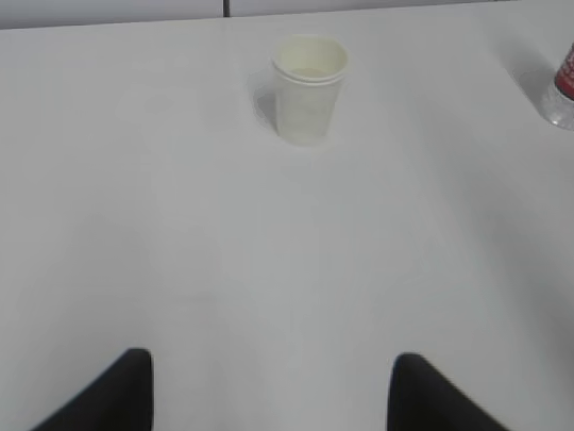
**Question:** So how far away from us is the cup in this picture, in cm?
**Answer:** 49.7 centimetres

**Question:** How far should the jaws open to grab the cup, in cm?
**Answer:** 5.8 centimetres

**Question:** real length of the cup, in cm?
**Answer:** 10.2 centimetres

